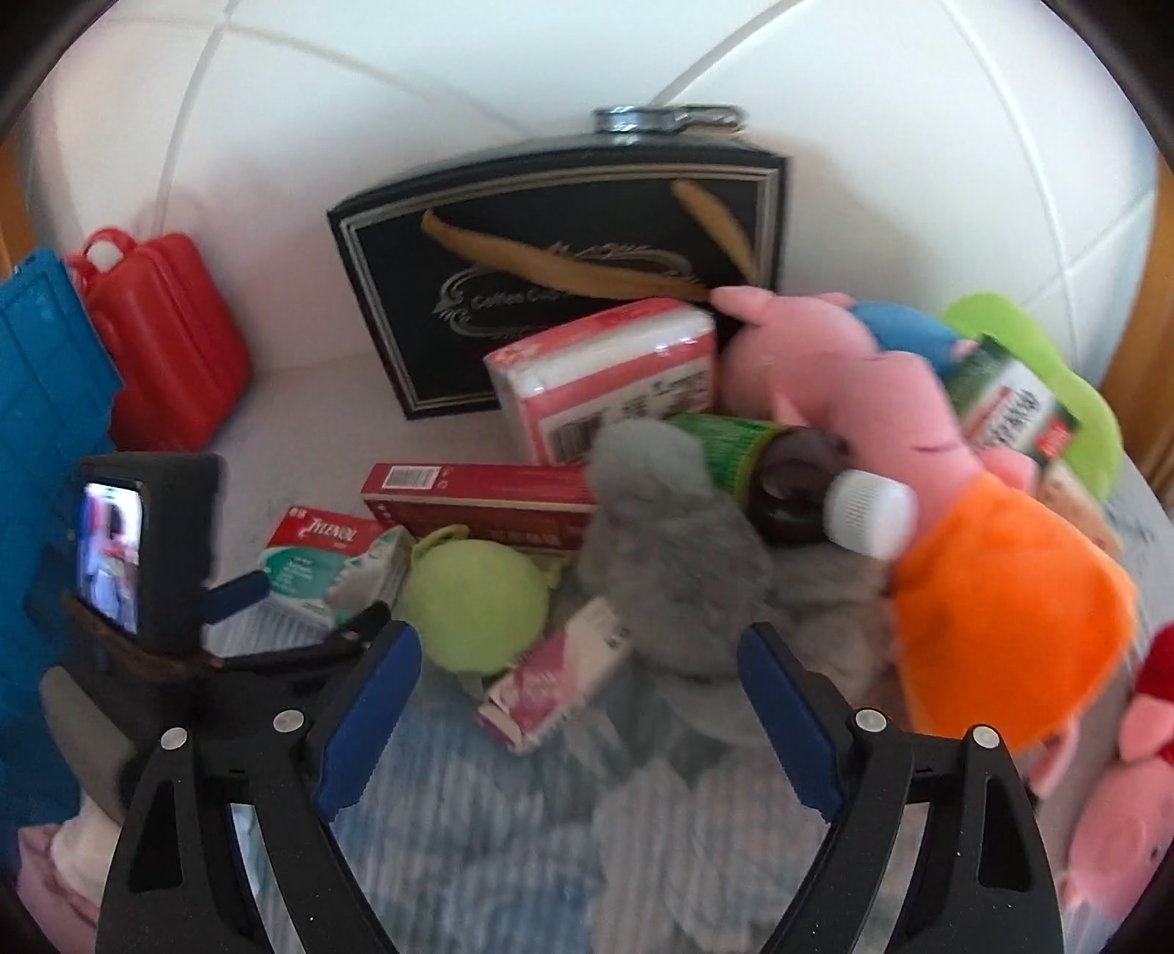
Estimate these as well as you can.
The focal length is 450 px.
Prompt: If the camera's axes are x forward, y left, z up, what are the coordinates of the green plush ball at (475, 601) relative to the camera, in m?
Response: [0.181, 0.042, -0.042]

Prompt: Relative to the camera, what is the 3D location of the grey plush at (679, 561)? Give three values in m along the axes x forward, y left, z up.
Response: [0.154, -0.035, -0.022]

